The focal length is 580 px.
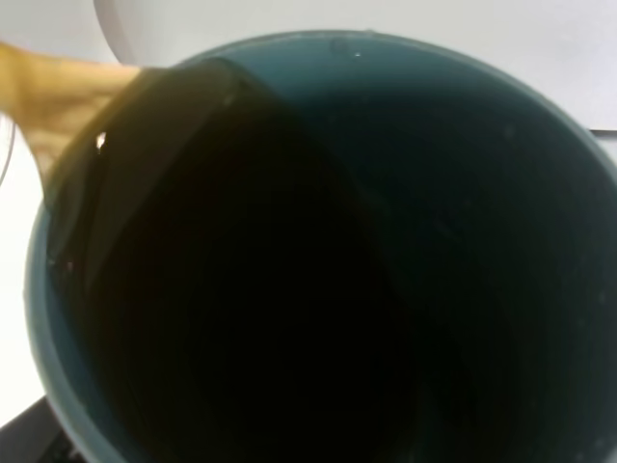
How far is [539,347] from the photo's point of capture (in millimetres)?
114

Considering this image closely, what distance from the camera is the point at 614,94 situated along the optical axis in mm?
264

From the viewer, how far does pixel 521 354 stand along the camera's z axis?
123 millimetres

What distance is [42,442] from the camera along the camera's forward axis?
0.08m

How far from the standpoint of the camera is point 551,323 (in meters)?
0.11

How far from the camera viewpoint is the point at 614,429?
0.09 meters

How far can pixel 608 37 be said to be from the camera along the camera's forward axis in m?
0.26
